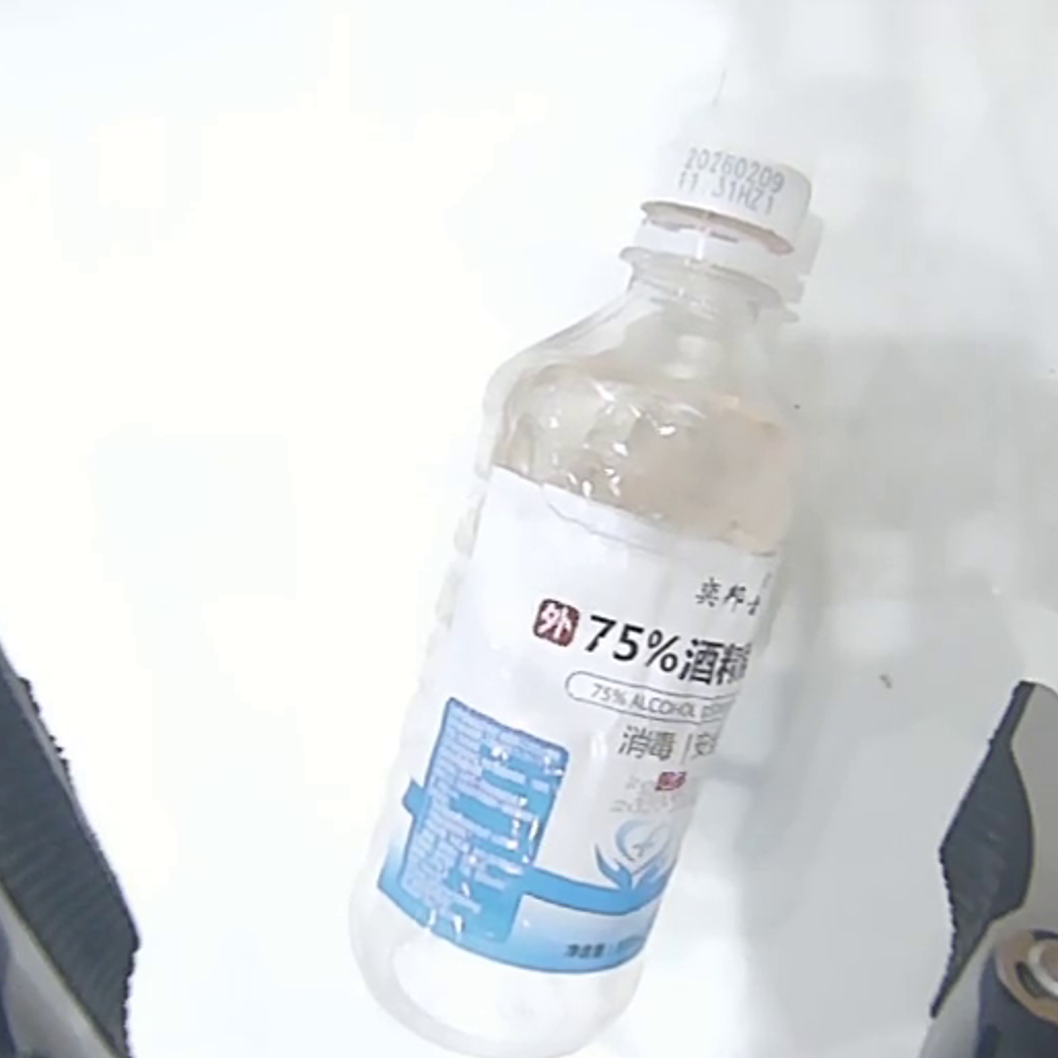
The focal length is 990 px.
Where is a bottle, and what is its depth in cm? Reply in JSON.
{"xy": [606, 610], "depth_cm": 17.0}
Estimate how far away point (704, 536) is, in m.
0.168
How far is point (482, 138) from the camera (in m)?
0.212
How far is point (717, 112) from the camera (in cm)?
20.3
